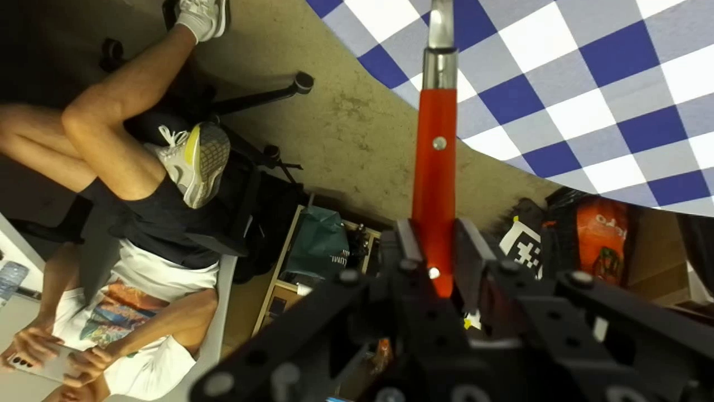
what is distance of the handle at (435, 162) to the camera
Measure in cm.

It's about 15.5 cm away.

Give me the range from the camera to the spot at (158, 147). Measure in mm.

About 1051 mm.

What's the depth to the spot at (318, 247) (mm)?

1659 mm from the camera.

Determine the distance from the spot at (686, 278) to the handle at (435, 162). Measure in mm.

~1420 mm

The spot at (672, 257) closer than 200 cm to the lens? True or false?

True

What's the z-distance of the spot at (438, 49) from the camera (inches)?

Depth: 6.0 in.

